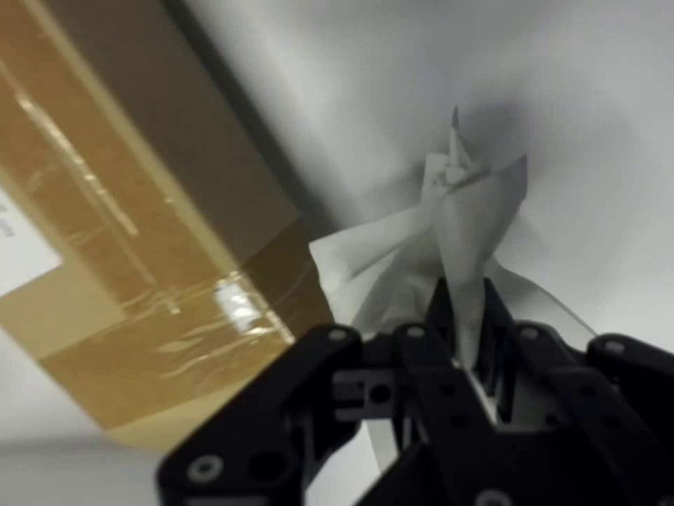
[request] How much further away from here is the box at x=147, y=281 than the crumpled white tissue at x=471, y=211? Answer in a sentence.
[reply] The box at x=147, y=281 is farther by 66 mm.
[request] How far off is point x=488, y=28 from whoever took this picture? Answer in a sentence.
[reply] It's about 230 mm away.
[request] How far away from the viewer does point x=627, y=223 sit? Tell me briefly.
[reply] 262 mm from the camera.
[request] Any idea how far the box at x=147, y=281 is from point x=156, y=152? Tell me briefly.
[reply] Estimated: 55 mm.
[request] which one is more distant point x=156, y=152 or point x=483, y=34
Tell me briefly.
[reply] Looks like point x=483, y=34.
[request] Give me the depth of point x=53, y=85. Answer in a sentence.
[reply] I'd say 185 mm.
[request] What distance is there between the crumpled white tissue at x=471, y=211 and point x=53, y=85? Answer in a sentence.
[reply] My estimate is 150 mm.
